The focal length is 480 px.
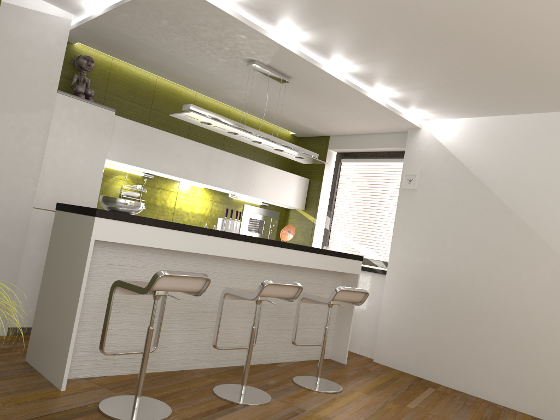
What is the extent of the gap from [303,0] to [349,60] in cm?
99

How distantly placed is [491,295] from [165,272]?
334 centimetres

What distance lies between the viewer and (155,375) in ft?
11.7

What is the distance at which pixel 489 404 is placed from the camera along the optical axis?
4369 mm

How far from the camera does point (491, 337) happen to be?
15.0 feet

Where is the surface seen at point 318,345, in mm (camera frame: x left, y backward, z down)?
(-339, -4269, 1191)

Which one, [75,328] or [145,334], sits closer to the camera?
[75,328]

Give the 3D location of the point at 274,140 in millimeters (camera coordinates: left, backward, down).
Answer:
(53, -4477, -639)

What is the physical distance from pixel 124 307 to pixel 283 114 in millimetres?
3264

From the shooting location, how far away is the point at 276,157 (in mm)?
6649

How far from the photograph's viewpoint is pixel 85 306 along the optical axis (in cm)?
324

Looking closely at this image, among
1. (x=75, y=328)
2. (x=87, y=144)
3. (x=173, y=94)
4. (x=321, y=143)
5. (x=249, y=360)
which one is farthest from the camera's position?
(x=321, y=143)

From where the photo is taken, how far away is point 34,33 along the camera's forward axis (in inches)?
156

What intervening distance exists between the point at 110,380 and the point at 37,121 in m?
2.20

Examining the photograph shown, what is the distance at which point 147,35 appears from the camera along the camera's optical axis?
163 inches

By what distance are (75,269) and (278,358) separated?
87.7 inches

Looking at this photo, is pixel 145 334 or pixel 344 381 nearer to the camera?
pixel 145 334

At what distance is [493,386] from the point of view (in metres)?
4.50

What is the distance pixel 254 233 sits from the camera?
6432 mm

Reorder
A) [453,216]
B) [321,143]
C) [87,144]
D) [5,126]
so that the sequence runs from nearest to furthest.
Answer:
1. [5,126]
2. [87,144]
3. [453,216]
4. [321,143]

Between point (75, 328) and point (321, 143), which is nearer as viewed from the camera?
point (75, 328)

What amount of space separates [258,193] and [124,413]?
11.8 feet

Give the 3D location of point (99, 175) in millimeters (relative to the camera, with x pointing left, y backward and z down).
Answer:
(1648, -4422, -317)
